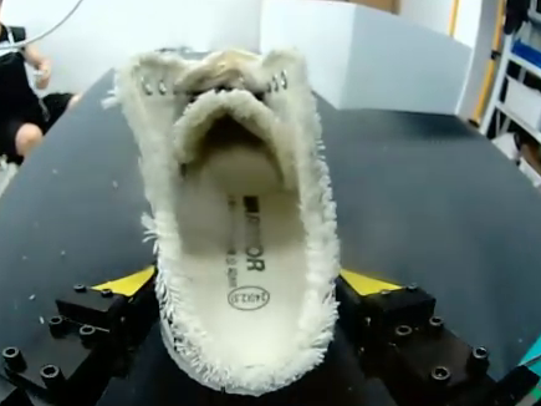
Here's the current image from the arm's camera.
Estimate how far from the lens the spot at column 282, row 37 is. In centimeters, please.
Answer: Maybe 43.0 centimeters.
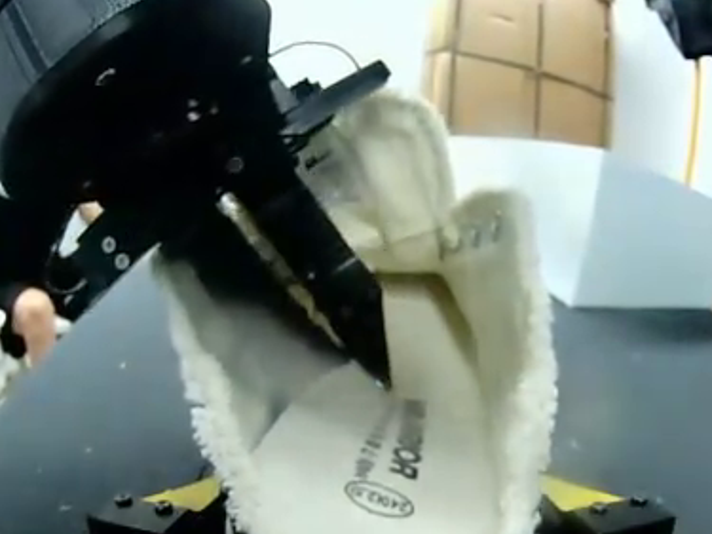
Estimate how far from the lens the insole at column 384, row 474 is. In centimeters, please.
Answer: Maybe 9.3 centimeters.
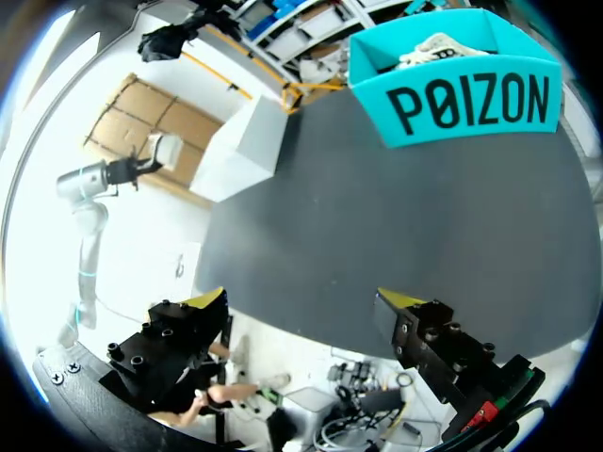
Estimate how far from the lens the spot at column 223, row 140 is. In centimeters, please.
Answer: Maybe 80.6 centimeters.
